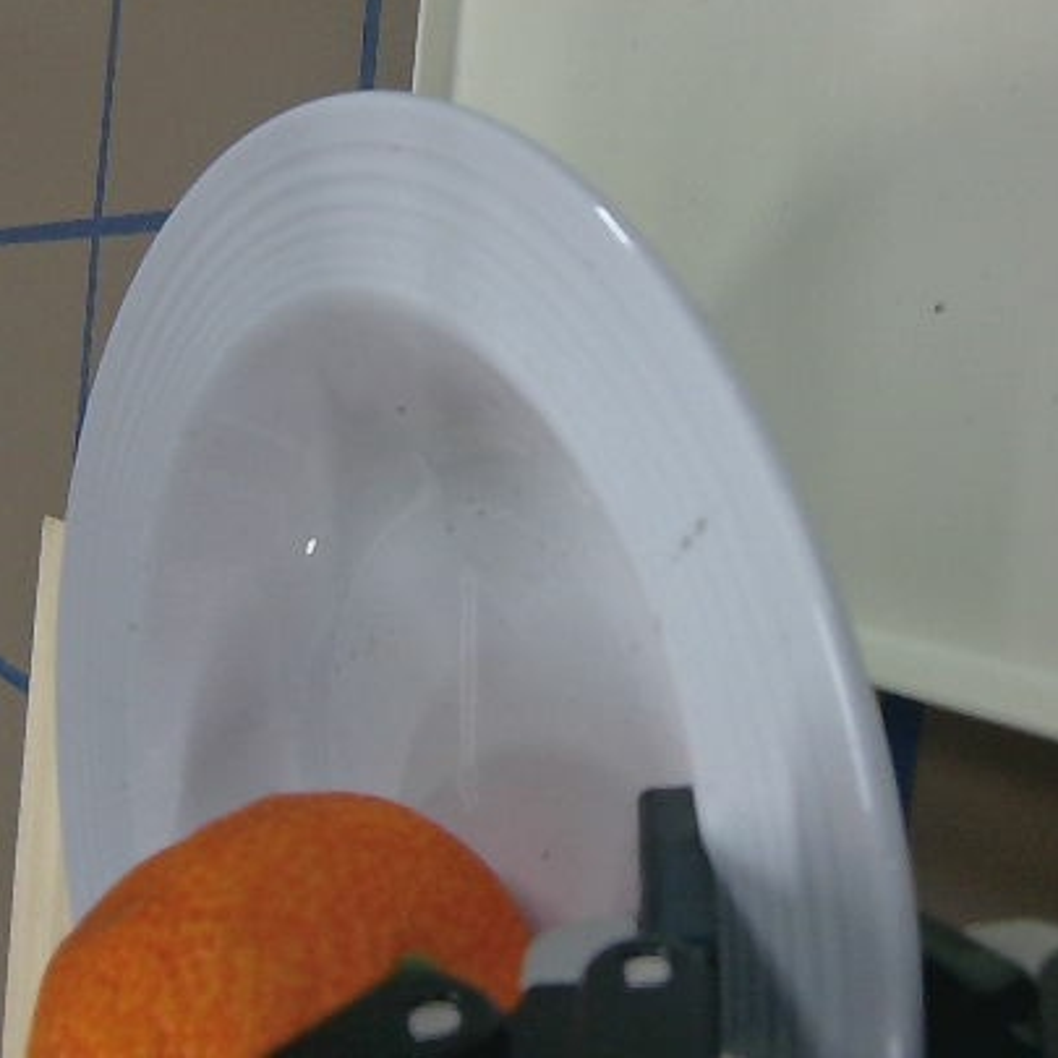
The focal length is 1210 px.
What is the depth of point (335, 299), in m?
0.176
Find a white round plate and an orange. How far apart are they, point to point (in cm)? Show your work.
White round plate: at (434, 534), depth ≈ 19.5 cm
Orange: at (272, 915), depth ≈ 15.5 cm
Gap across the image ≈ 4.8 cm
Depth gap = 19.5 - 15.5 = 4.0 cm
Straight-line distance = √(gap across the image² + depth gap²) = √(4.8² + 4.0²) = 6.2 cm
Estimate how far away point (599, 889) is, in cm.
13.2
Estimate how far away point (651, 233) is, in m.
0.321
